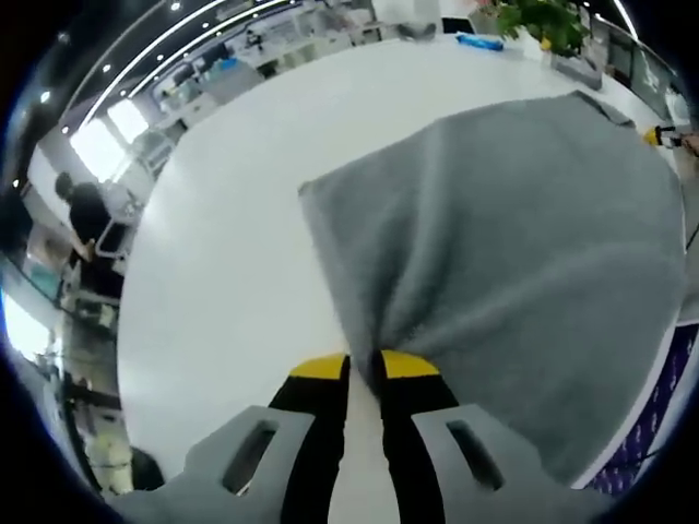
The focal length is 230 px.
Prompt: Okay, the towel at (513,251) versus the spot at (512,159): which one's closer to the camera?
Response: the towel at (513,251)

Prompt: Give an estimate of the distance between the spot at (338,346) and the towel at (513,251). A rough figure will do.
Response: 13 centimetres

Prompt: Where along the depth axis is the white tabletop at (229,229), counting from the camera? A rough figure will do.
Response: 23 centimetres

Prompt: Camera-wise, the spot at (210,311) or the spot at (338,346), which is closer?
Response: the spot at (338,346)

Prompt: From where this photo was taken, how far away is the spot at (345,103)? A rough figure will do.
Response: 34 centimetres

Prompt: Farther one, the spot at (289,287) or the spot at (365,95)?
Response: the spot at (365,95)

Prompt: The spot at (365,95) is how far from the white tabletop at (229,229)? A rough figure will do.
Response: 31 centimetres

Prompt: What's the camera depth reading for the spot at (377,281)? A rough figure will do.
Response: 15 centimetres

